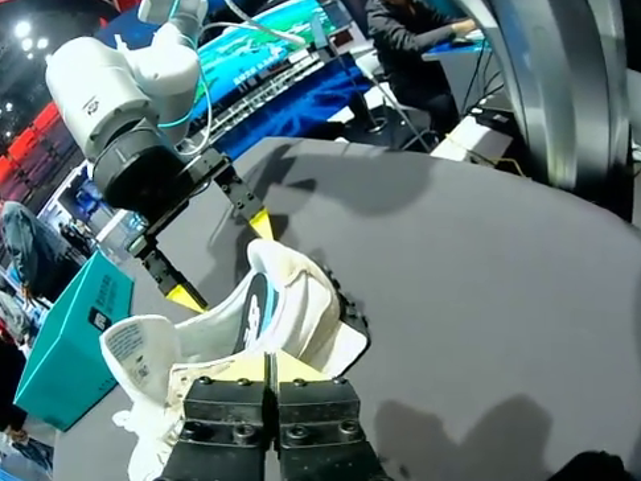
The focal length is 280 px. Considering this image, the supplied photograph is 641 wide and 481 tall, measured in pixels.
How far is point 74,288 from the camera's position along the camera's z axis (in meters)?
0.540

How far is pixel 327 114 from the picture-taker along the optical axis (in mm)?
2511

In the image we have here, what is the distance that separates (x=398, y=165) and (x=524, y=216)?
21.3cm

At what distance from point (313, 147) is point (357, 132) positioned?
82.39 inches

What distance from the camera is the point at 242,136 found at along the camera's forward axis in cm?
229.0

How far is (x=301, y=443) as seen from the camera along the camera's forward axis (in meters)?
0.062

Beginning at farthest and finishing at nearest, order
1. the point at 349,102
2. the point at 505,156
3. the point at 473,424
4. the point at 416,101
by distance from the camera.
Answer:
the point at 349,102 > the point at 416,101 > the point at 505,156 > the point at 473,424

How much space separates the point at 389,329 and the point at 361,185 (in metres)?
0.244

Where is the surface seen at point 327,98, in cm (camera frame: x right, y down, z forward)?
(9.6, -135.9, 244.4)

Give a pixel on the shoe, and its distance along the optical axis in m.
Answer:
[254, 323], 0.206 m

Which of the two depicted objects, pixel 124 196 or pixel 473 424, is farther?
pixel 124 196

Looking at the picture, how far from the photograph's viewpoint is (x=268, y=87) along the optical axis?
7.305ft

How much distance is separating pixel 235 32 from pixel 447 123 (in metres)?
1.830

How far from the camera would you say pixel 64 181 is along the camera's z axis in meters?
3.868

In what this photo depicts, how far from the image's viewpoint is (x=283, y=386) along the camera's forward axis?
0.276ft

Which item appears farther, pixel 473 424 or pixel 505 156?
pixel 505 156

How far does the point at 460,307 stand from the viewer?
0.696ft

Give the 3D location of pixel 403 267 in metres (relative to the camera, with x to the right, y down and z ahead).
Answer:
(0.084, 0.027, 0.273)
